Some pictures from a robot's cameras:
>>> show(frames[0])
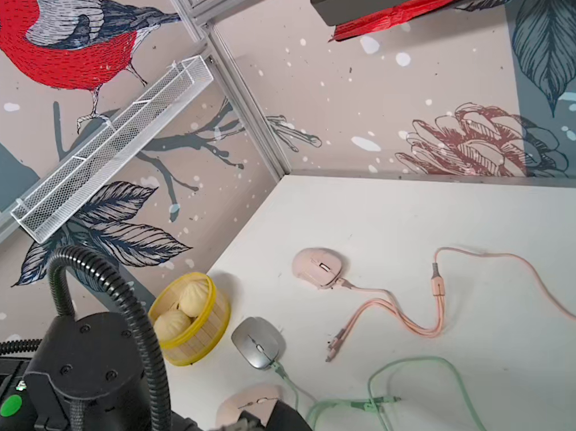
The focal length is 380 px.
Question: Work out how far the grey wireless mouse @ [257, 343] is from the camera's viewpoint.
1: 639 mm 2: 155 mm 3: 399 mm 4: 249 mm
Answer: 1

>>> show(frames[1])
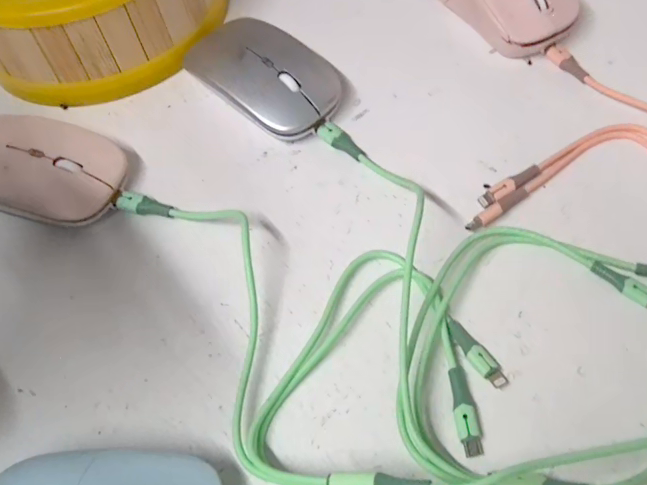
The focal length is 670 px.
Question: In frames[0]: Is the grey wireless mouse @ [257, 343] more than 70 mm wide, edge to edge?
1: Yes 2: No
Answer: 1

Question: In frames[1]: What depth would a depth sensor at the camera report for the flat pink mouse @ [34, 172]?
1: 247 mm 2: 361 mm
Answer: 2

